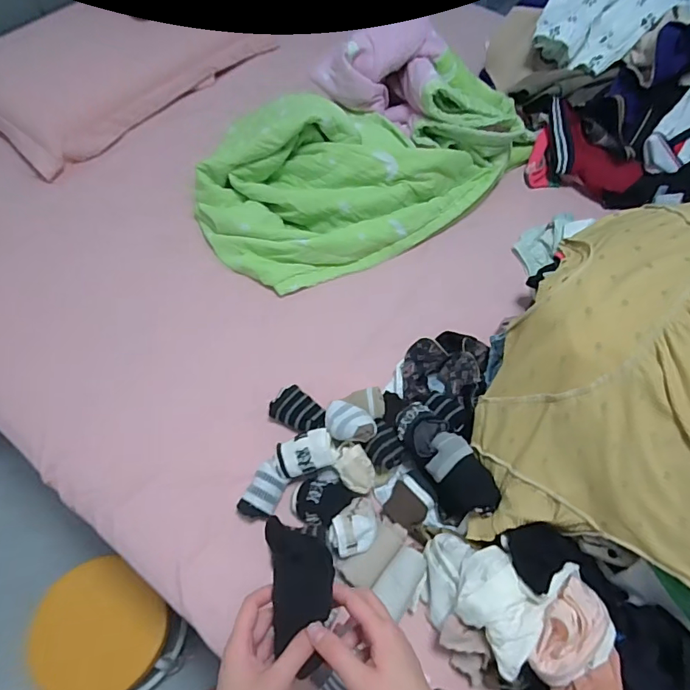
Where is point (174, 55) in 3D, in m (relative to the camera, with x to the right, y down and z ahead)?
(-0.453, -0.770, 1.268)

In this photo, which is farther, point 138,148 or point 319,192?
point 138,148

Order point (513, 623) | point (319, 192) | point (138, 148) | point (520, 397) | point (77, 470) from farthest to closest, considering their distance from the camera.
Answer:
1. point (138, 148)
2. point (319, 192)
3. point (77, 470)
4. point (520, 397)
5. point (513, 623)

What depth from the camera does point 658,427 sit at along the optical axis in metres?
0.550

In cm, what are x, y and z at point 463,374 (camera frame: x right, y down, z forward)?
(20.7, 5.1, 83.0)

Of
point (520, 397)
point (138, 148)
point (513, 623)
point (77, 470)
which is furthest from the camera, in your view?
point (138, 148)

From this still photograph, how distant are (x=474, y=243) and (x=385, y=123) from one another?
0.316 m

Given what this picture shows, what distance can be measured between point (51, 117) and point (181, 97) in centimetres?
30.2

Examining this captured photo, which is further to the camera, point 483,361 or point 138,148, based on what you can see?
point 138,148

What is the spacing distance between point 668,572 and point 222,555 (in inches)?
23.26

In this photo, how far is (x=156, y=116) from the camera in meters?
1.169

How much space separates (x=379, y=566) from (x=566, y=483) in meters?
0.280

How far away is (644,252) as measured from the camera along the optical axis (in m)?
0.639

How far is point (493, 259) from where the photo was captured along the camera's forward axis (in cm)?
100.7

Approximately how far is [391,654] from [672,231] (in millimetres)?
639

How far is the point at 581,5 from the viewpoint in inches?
43.71

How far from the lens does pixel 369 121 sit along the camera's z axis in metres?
1.009

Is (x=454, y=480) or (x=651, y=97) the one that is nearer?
(x=454, y=480)

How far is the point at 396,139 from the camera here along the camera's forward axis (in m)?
1.006

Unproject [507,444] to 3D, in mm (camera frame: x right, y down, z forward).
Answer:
(228, 140, 671)

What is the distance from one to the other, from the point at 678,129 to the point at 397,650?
45.43 inches

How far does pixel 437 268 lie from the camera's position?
3.227 ft

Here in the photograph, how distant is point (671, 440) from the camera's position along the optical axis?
54.3 cm
